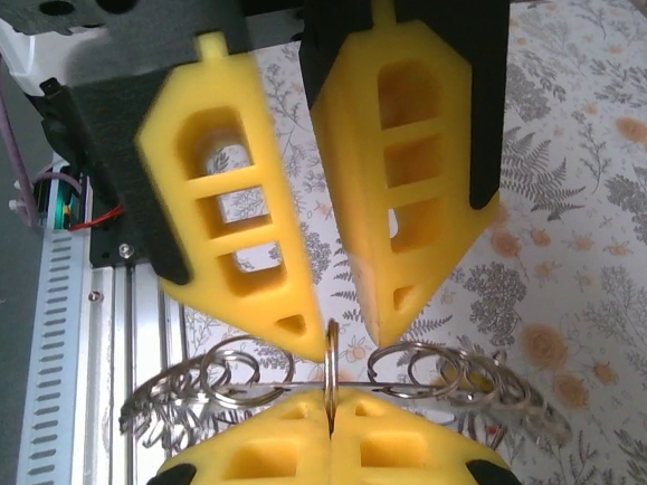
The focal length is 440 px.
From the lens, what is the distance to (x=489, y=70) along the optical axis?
0.238 ft

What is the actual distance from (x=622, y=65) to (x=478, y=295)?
1.427 feet

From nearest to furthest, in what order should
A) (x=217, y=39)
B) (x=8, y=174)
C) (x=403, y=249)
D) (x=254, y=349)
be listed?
1. (x=217, y=39)
2. (x=403, y=249)
3. (x=254, y=349)
4. (x=8, y=174)

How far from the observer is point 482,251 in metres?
0.436

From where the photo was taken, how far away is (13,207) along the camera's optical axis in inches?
17.05

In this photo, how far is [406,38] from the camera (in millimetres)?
68

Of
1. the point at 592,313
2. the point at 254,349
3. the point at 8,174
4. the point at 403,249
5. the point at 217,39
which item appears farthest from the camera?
the point at 8,174

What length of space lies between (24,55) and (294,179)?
0.256m

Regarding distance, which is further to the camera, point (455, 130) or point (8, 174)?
point (8, 174)

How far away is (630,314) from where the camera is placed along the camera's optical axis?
406 millimetres

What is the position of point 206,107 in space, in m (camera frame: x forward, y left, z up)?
(0.066, 0.018, 0.020)

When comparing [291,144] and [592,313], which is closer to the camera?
[592,313]

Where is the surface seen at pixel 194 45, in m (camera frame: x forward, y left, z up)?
(0.062, 0.018, 0.028)

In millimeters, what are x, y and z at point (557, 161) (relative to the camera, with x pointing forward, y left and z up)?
(501, -270, 93)

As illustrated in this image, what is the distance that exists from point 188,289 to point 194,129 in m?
0.028

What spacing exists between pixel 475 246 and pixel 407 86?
0.388m

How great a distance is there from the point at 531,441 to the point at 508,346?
0.079 m

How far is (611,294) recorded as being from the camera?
0.416 meters

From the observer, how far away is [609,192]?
47.9cm

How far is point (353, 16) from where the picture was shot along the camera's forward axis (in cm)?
6.5

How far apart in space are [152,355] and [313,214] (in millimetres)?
203

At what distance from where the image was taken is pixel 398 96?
83 millimetres

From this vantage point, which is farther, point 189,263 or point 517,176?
point 517,176
